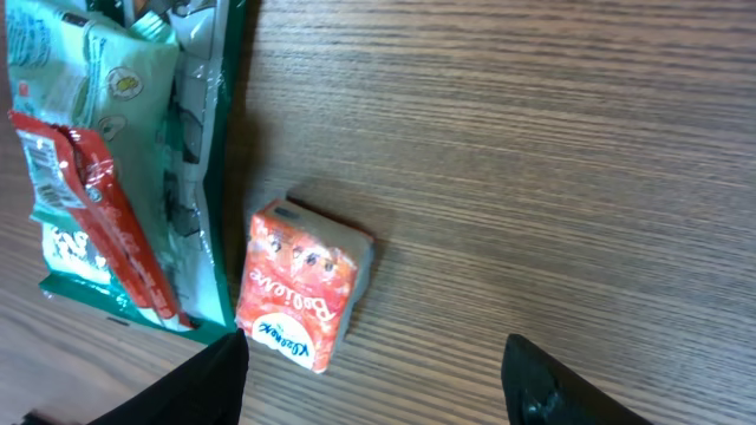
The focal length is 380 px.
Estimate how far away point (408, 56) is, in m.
0.150
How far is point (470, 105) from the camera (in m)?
0.149
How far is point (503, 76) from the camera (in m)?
0.141
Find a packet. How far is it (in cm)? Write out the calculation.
Pixel: (308, 260)
Endpoints: (244, 263), (351, 307)
Size in the image = sqrt((351 - 244)^2 + (307 - 263)^2) = 116 px
Real size: about 5.4 cm
Distance = focal length * real size / size in the image = 380 * 5.4 / 116 = 17.7 cm
